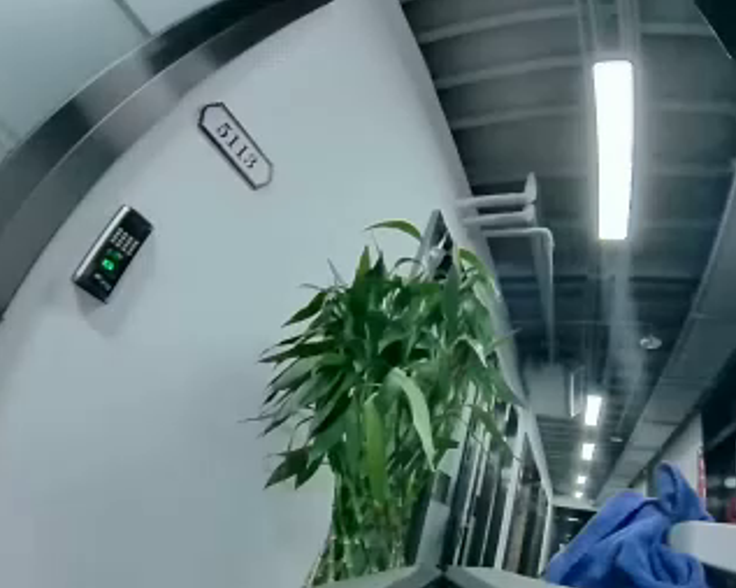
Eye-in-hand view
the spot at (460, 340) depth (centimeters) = 71
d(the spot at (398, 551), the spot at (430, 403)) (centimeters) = 35
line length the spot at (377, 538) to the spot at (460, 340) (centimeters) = 46
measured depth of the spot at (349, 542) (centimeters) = 62
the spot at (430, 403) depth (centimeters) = 65
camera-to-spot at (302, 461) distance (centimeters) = 84
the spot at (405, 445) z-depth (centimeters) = 67
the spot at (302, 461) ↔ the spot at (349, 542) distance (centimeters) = 27
